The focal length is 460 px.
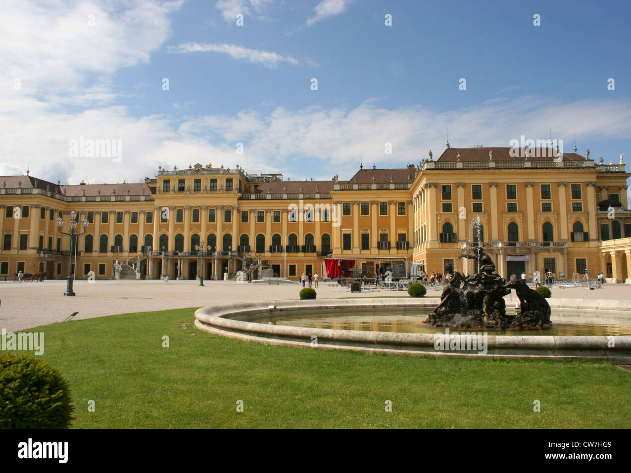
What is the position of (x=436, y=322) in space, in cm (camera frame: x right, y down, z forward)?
(307, 219, 1156)

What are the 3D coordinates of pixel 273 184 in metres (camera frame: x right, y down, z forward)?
(-6.26, -7.86, 68.68)

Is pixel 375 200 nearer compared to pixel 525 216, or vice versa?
pixel 525 216

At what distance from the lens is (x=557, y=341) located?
7197 millimetres

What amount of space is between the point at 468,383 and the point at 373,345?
7.14ft

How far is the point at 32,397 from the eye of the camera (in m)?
3.35

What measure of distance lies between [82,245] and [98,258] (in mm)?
3357

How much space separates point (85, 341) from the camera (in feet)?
29.8

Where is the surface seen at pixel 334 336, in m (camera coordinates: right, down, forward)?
(0.34, 1.79, 8.20)

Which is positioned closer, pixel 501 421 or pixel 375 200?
pixel 501 421

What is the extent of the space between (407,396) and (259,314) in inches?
366

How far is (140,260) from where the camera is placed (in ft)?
206

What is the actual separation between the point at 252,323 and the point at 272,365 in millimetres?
2591

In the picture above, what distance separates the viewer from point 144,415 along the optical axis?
15.9ft

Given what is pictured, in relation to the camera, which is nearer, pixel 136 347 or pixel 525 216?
pixel 136 347

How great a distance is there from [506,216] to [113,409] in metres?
48.7

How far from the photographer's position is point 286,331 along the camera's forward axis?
874 cm

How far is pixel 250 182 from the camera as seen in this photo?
7086 cm

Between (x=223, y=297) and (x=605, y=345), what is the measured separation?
744 inches

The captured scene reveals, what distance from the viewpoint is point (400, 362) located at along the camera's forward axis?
7096 millimetres

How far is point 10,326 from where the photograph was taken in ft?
38.3

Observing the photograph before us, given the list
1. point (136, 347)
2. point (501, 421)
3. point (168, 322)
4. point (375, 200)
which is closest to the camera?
point (501, 421)

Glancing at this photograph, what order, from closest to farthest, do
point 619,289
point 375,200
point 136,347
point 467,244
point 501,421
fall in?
point 501,421
point 136,347
point 619,289
point 467,244
point 375,200
